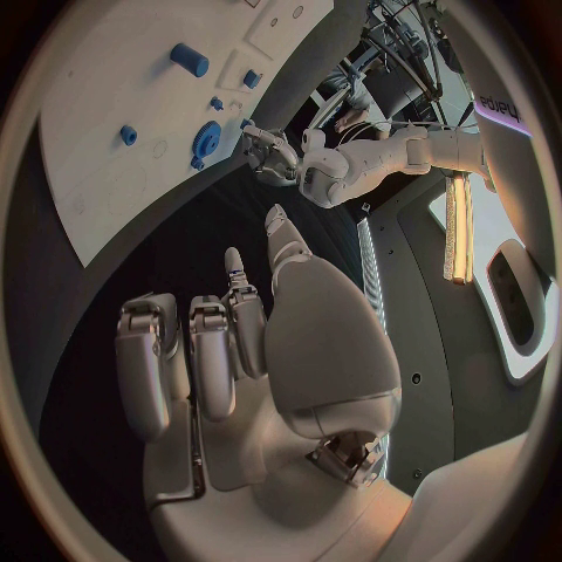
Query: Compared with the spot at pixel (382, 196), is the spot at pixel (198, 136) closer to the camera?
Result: Yes.
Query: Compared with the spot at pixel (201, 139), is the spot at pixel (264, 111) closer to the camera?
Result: No.
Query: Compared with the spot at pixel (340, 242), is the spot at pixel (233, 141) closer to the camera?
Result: Yes.
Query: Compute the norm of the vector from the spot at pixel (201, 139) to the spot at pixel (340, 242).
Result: About 1828 millimeters.
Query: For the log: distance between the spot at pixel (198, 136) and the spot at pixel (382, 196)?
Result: About 3399 millimeters.
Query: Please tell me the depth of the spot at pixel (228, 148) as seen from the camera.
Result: About 332 millimeters.
